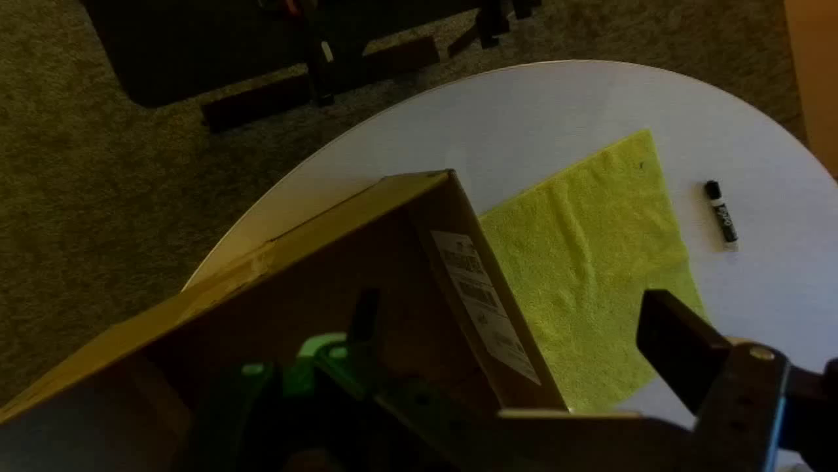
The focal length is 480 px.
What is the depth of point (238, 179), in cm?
128.7
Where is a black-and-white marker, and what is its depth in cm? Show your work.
Position in the image: (722, 212)
Opposite edges: (709, 180), (732, 246)
Span in pixels = √((732 − 709)² + (246 − 180)²) = 70 px
True span ≈ 11.4 cm
Depth = focal length × true span ÷ span in pixels = 480 × 11.4 ÷ 70 = 78.2 cm
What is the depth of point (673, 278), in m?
0.728
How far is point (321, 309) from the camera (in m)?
0.562
